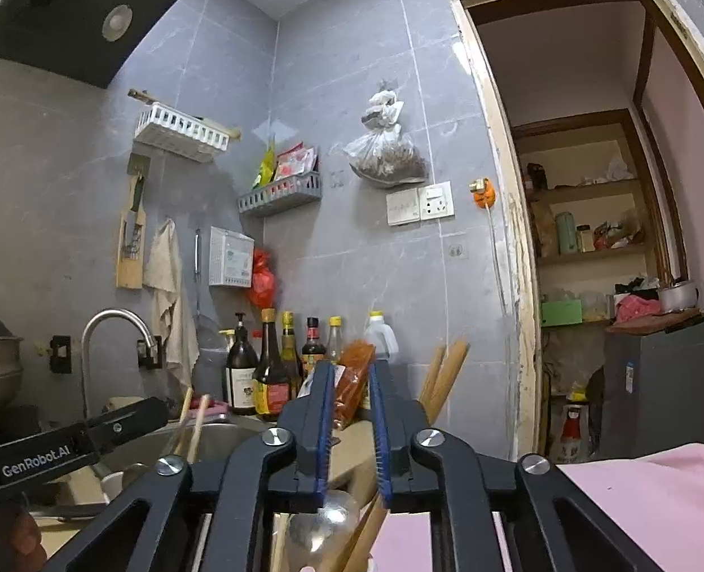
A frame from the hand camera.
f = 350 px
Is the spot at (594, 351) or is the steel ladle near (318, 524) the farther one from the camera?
spot at (594, 351)
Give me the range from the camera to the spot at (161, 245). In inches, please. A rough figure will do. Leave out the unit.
30
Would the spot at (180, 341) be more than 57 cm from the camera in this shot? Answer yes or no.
Yes.
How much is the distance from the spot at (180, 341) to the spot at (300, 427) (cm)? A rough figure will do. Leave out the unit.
78
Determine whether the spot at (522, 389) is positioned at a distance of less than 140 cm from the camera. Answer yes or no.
Yes.
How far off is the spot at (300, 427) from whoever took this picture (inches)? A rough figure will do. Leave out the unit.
3
